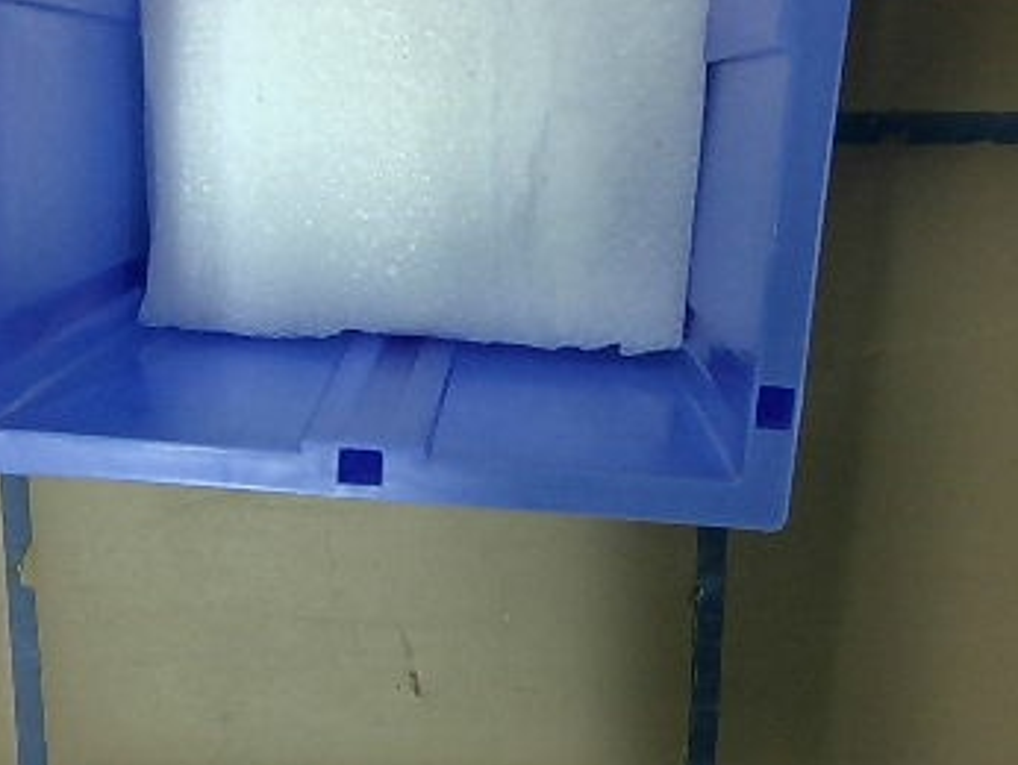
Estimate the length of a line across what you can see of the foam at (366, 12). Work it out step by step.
Real size ≈ 15.9 cm
Endpoints: (146, 9), (705, 17)
Apparent size = √((705 - 146)² + (17 - 9)²) = 559 px
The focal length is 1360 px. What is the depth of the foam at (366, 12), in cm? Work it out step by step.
Distance from the camera = focal length · real size / apparent size = 1360 · 15.9 / 559 = 38.7 cm
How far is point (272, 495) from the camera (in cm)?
46.4
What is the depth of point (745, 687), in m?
0.48
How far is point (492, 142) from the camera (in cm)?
39.8
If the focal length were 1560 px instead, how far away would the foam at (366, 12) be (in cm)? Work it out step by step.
Distance from the camera = focal length · real size / apparent size = 1560 · 15.9 / 559 = 44.4 cm
